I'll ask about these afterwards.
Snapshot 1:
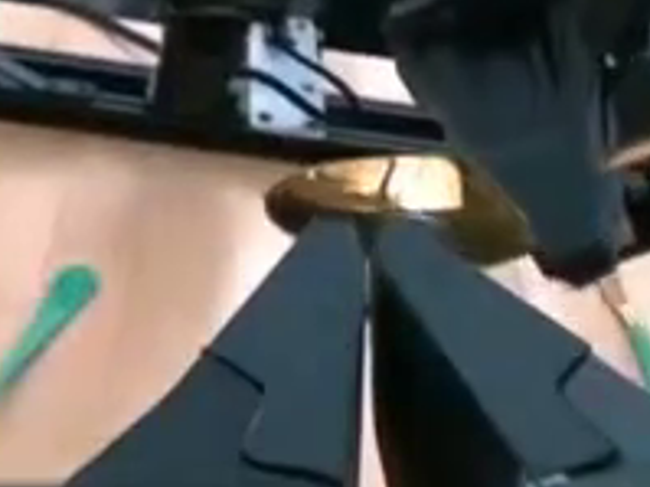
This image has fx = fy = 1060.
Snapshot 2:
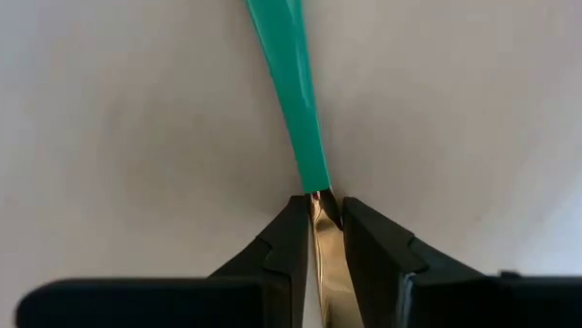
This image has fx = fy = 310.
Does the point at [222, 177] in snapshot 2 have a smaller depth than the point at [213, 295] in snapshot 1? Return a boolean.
True
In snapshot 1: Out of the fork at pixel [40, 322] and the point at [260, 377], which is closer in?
point at [260, 377]
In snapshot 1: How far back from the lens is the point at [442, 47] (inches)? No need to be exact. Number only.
11
